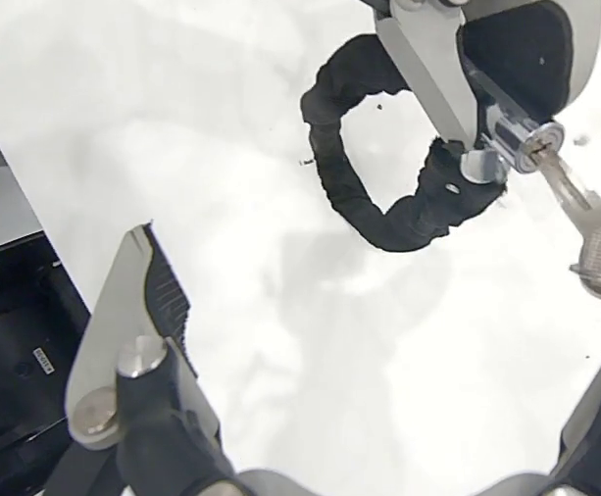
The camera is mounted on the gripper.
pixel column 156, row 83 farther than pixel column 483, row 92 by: 293mm.
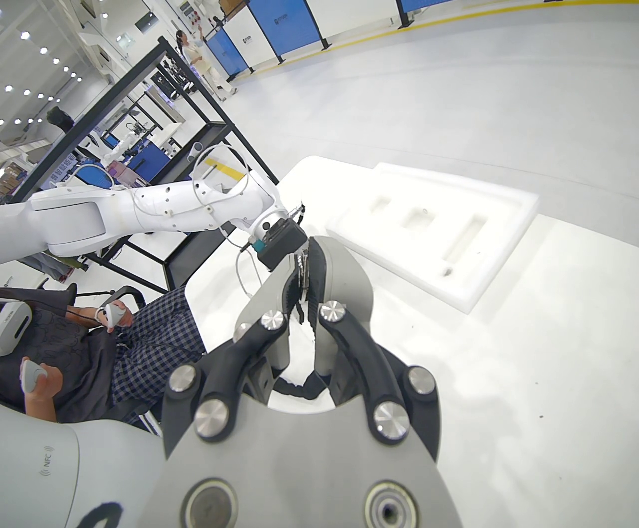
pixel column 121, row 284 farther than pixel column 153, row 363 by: 1829mm.
